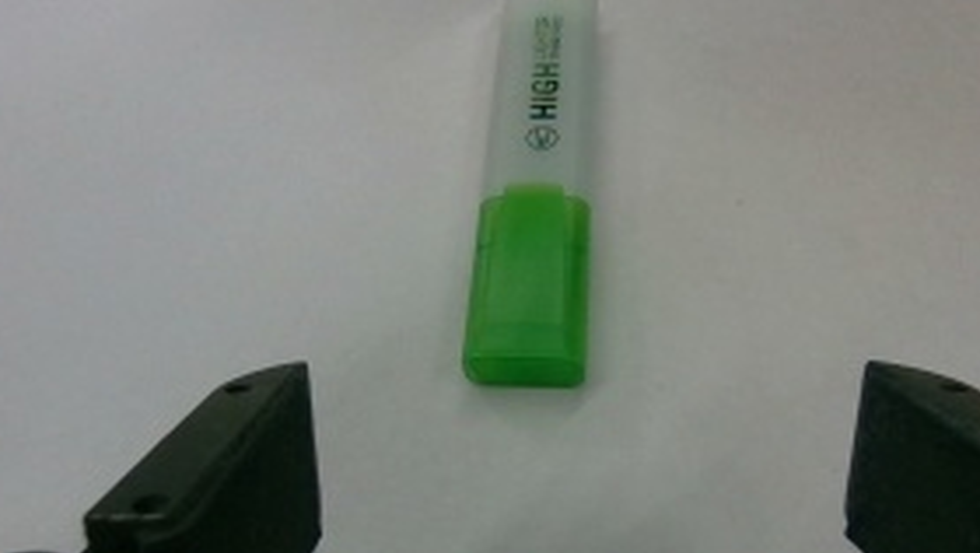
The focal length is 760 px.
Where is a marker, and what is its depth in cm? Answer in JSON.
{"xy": [530, 278], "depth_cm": 16.0}
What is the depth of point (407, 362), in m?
0.165
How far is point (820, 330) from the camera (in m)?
0.163
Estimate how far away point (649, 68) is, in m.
0.210
